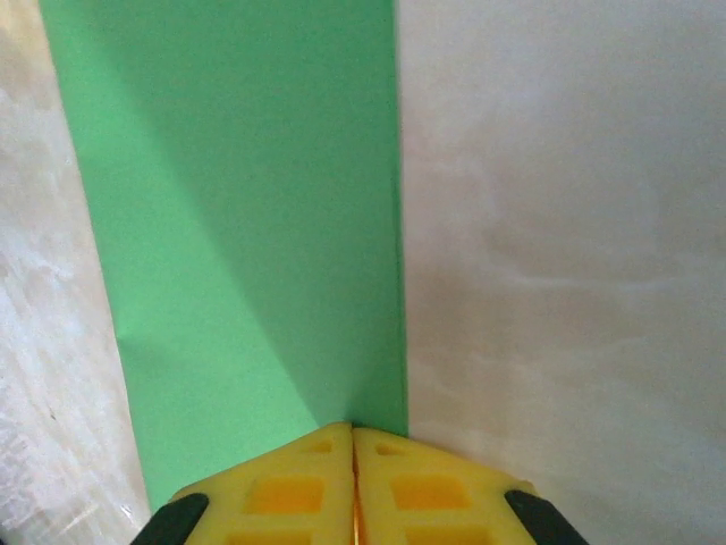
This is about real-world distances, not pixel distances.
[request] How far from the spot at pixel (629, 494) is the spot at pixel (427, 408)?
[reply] 3.0 centimeters.
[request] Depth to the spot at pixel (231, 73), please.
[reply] 7.7 centimeters.
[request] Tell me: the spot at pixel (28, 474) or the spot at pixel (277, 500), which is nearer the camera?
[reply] The spot at pixel (277, 500).
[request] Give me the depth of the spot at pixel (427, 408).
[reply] 7.5 centimeters.
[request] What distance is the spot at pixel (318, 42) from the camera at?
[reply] 6.6 centimeters.
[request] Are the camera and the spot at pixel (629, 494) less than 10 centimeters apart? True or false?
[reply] True.
